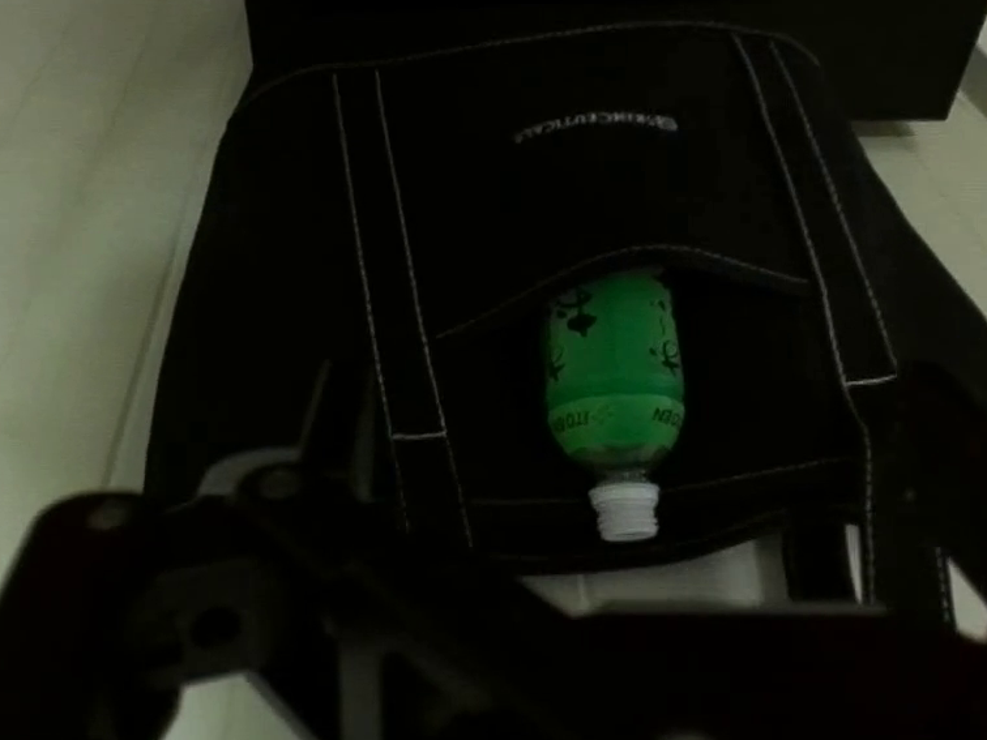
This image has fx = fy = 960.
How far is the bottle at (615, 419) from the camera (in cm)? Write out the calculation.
Actual span ≈ 12.3 cm
Edge pixels: (612, 274), (618, 542)
Span in the image = √((618 − 612)² + (542 − 274)²) = 268 px
Distance = focal length × actual span / span in the image = 960 × 12.3 / 268 = 44.1 cm
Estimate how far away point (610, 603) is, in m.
0.478
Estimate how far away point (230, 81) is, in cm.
87.3
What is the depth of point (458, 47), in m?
0.557
